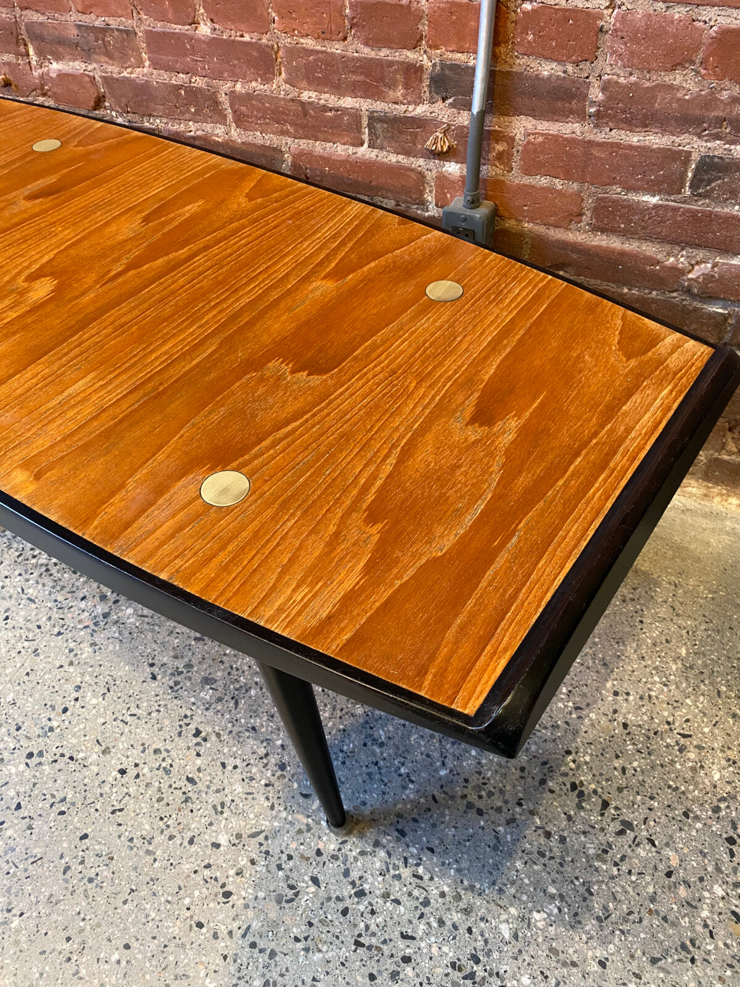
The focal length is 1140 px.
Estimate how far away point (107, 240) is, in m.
1.438
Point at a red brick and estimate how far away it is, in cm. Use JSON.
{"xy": [606, 162], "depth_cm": 146.0}
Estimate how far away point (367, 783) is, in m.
1.458
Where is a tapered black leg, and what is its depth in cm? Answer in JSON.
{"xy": [307, 736], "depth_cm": 126.2}
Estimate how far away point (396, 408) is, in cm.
123.0
